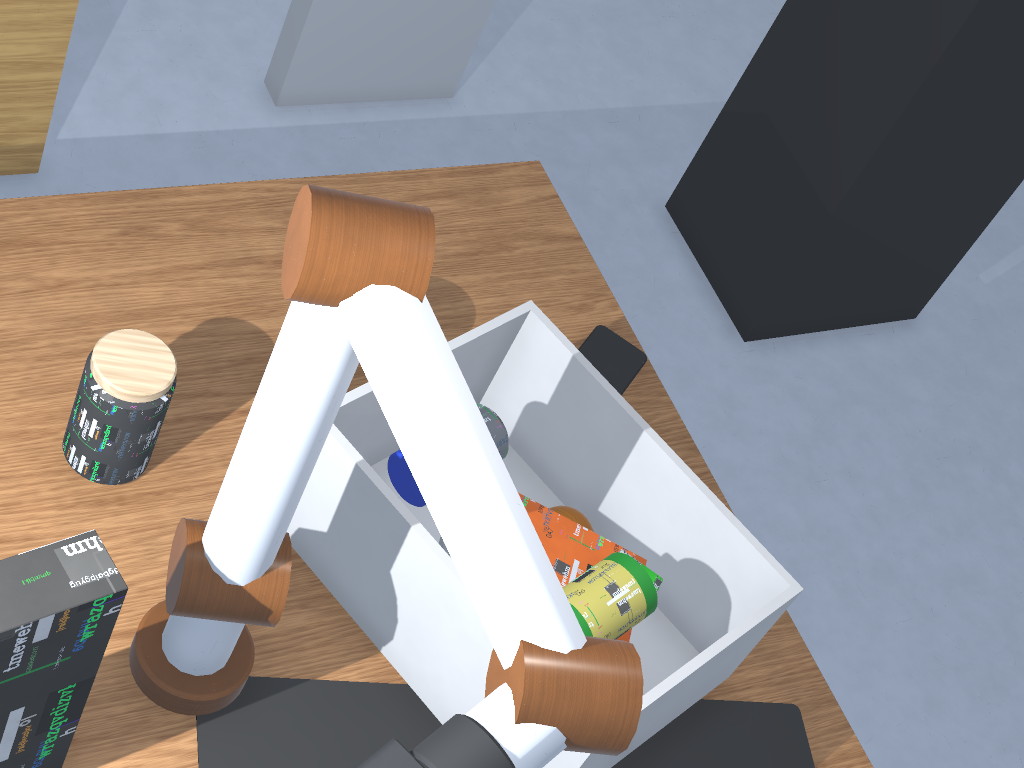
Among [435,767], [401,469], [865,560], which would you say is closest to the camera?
[435,767]

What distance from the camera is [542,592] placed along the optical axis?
1.34 meters

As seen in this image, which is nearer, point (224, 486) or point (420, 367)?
point (420, 367)

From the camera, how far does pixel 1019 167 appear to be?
11.298 feet

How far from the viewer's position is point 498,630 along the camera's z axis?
1.34m

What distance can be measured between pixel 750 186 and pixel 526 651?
7.444ft

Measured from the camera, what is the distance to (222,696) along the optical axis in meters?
1.69

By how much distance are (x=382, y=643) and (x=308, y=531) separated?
0.421ft

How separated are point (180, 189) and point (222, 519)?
0.66 meters

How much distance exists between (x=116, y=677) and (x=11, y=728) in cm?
20.6

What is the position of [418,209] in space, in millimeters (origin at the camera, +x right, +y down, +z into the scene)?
(-66, -124, 1353)

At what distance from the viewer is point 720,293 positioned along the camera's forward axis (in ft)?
11.82

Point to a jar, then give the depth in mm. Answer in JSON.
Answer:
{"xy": [120, 406], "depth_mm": 1733}

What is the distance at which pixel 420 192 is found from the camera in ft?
7.33

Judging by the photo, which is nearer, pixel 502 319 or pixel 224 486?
pixel 224 486

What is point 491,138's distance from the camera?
3.67 metres

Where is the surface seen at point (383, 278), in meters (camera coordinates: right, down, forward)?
(-0.089, -0.073, 1.324)

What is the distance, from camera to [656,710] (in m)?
1.74
